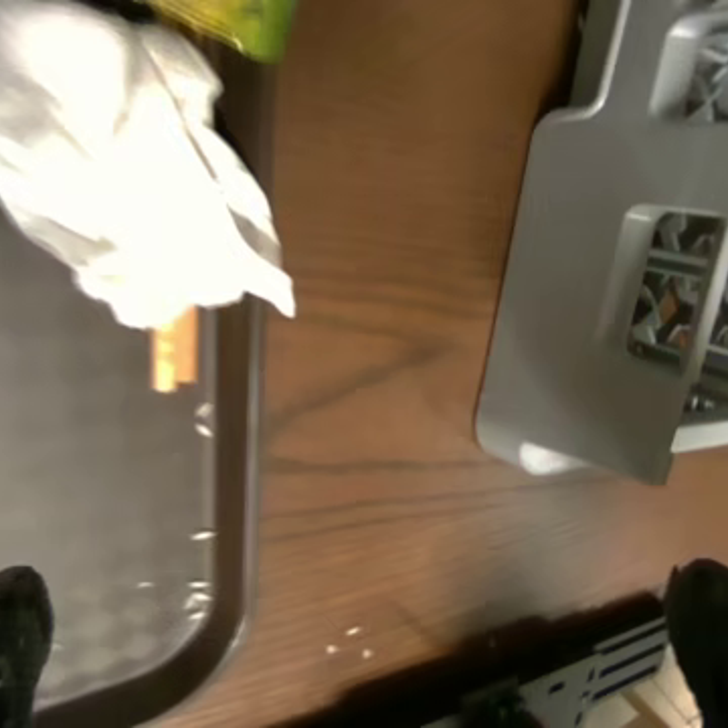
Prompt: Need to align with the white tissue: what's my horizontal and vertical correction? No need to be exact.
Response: 7 centimeters left and 4 centimeters up, then it's aligned.

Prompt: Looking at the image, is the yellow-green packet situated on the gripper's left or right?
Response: Left, I think.

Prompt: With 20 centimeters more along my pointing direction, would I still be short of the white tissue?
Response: No

